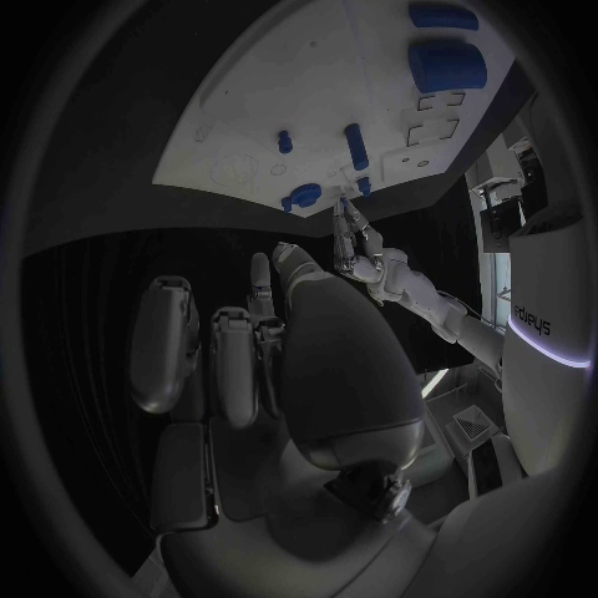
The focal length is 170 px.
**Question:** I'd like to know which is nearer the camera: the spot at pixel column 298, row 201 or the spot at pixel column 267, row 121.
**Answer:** the spot at pixel column 267, row 121

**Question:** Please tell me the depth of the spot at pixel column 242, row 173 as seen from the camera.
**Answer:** 0.193 m

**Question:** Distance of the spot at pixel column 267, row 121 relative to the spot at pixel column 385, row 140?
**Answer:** 0.167 m

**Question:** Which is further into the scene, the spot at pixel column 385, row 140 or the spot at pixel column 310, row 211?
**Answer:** the spot at pixel column 310, row 211

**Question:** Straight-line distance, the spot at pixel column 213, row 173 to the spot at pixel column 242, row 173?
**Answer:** 0.039 m

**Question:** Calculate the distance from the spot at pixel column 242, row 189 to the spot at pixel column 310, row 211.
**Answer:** 0.227 m

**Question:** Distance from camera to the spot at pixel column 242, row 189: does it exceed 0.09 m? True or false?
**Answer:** true

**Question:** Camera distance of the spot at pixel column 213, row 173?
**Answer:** 0.171 m

